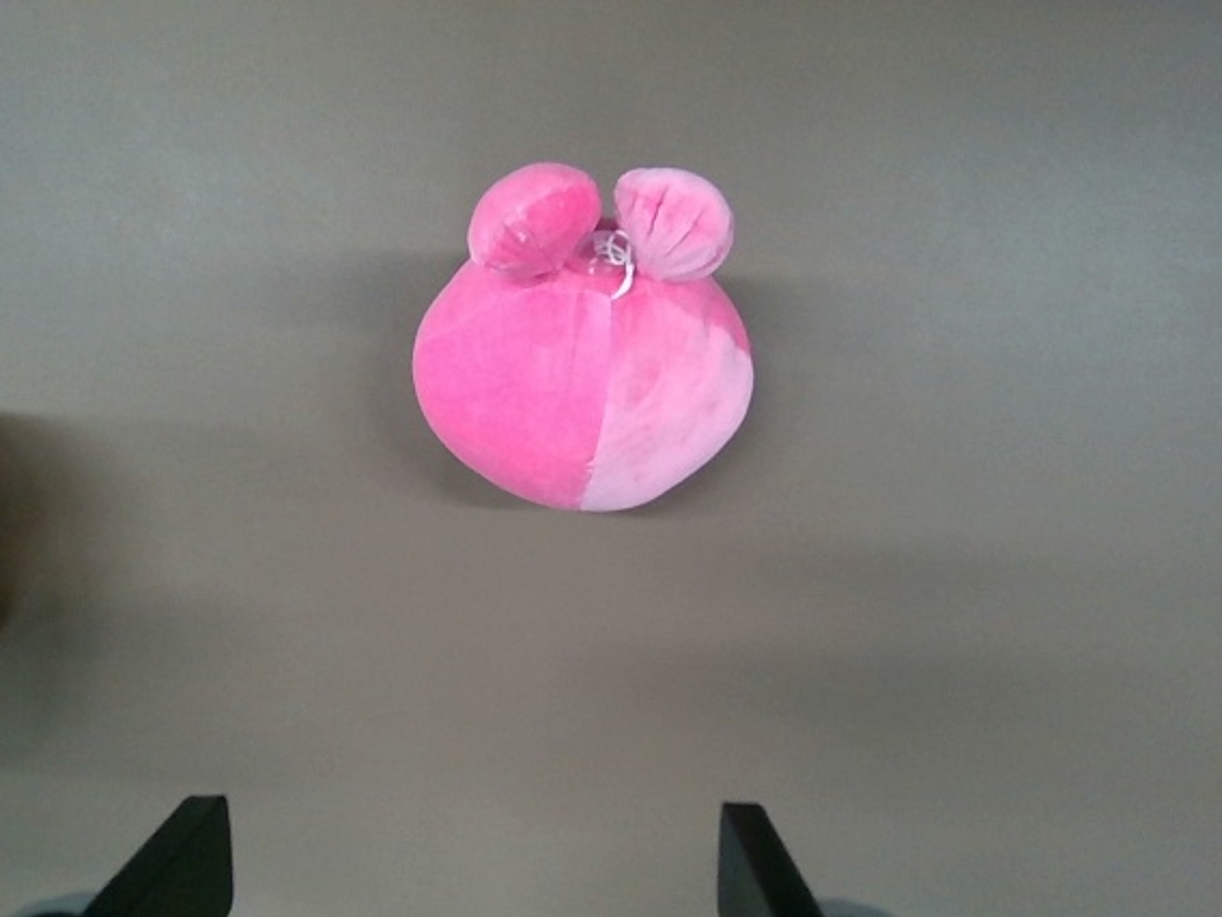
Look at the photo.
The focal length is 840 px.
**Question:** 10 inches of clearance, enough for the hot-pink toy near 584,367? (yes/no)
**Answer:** yes

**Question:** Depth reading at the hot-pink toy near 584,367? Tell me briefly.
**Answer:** The camera is 15.3 inches from the hot-pink toy near 584,367.

